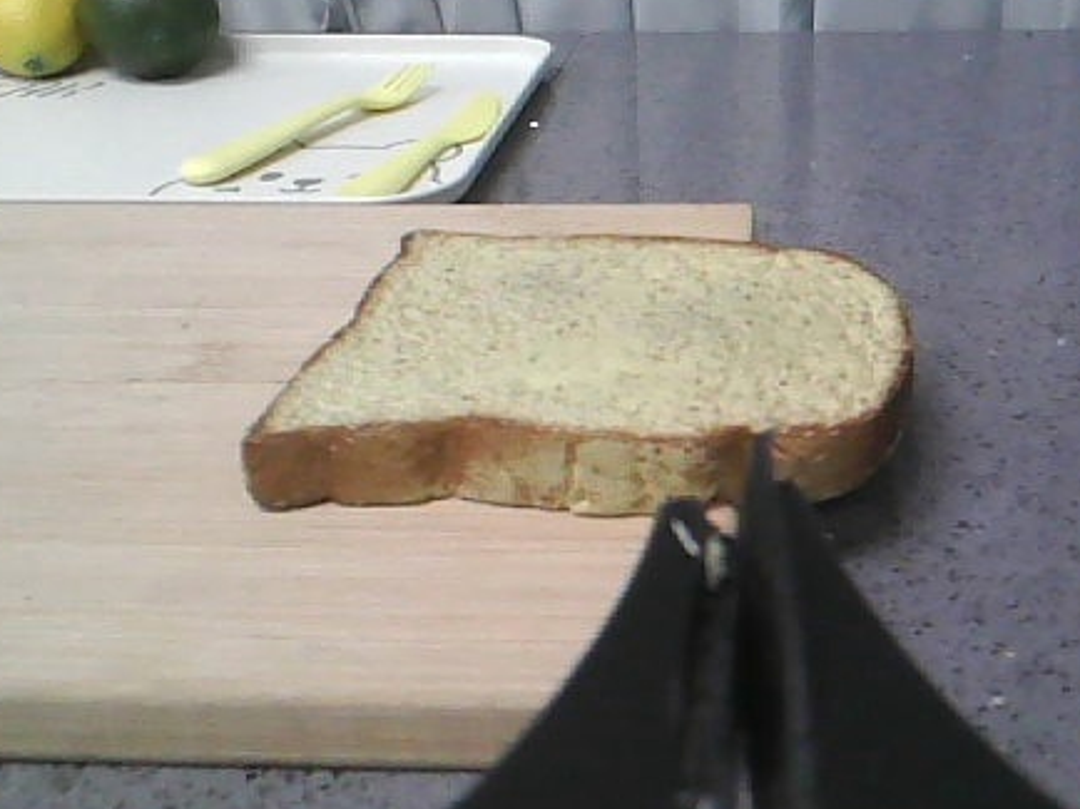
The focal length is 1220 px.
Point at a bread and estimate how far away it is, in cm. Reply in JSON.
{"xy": [588, 374], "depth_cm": 28.1}
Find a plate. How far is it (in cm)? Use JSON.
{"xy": [98, 133], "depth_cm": 56.5}
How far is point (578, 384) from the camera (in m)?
0.277
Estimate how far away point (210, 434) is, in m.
0.295
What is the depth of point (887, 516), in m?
0.287
